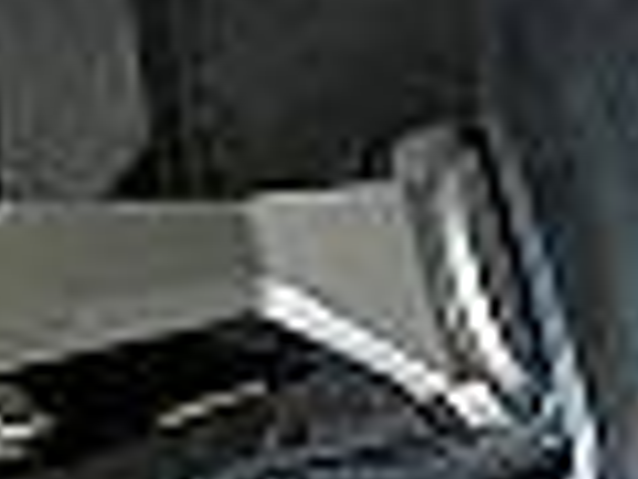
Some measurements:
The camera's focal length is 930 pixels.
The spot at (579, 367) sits 15 in from the camera.
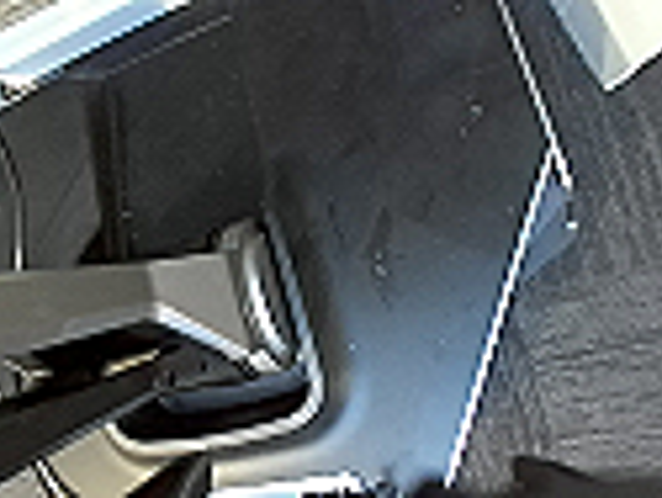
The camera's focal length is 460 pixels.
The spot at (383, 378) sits 15 in from the camera.
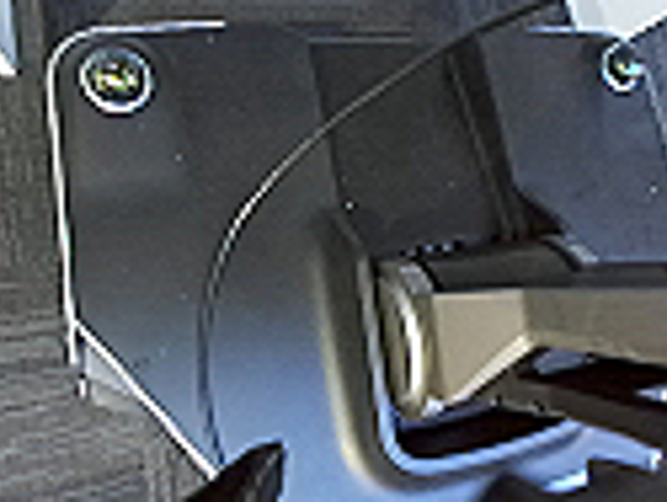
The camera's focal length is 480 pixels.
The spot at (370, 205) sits 19 in from the camera.
